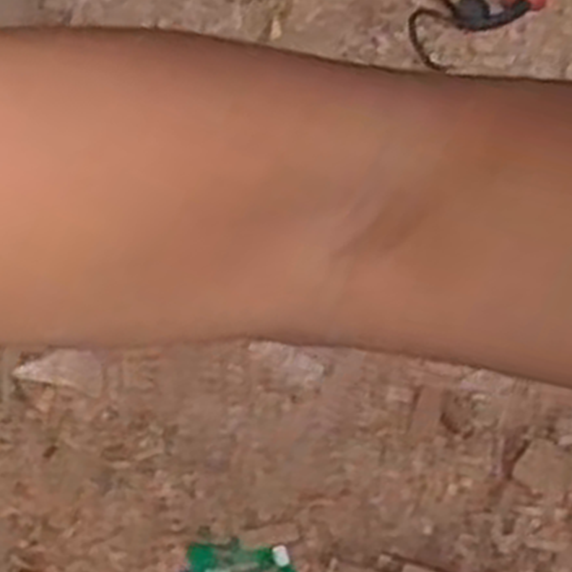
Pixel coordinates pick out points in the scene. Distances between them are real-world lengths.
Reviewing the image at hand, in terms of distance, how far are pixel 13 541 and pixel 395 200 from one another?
690 millimetres

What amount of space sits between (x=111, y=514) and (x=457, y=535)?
0.248 m

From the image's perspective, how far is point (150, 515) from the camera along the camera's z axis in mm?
925

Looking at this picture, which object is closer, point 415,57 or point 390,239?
point 390,239

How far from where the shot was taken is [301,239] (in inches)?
11.18

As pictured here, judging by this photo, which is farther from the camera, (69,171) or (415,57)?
(415,57)

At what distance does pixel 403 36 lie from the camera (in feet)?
4.653

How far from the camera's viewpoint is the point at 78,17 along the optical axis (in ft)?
4.926

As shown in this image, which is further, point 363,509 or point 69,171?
point 363,509

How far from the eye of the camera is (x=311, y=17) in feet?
4.953

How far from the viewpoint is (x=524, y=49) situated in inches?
55.97

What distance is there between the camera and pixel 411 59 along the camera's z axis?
1.392 meters

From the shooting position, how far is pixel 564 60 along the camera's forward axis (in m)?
1.394

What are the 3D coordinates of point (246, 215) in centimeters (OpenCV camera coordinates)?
(-0.9, -1.6, 28.1)

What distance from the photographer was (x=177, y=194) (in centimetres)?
27.8

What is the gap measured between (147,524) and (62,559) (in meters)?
0.066

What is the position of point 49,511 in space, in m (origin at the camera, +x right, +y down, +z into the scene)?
(-0.171, 0.163, 0.920)

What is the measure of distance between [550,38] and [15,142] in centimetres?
122.3

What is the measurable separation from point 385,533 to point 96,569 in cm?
20.7

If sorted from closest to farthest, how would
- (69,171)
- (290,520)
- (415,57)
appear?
(69,171), (290,520), (415,57)

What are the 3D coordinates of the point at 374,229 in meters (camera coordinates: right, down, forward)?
(0.019, -0.012, 0.281)

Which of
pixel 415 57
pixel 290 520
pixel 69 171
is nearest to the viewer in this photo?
pixel 69 171

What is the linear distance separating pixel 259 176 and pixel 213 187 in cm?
1.0
